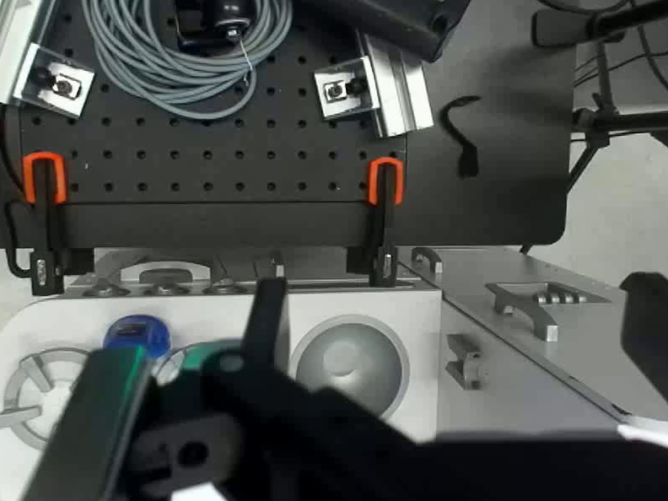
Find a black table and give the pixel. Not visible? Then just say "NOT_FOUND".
[214, 221]
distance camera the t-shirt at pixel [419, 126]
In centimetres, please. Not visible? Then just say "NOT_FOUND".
NOT_FOUND
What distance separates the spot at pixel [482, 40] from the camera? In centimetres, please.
72.4 cm
